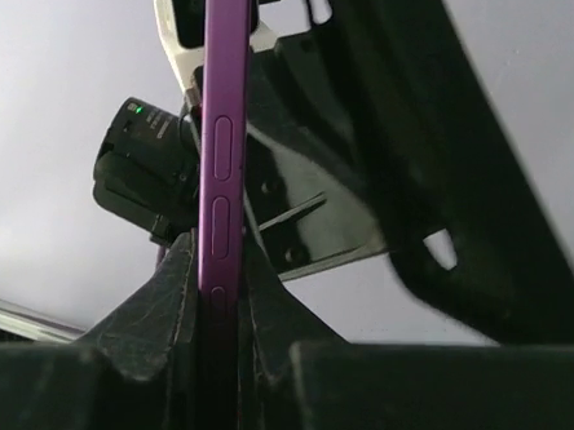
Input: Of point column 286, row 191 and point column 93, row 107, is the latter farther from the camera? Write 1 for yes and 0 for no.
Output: 1
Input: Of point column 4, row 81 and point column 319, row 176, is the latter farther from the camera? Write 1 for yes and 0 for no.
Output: 0
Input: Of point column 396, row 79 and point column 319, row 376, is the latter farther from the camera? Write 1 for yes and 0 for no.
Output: 0
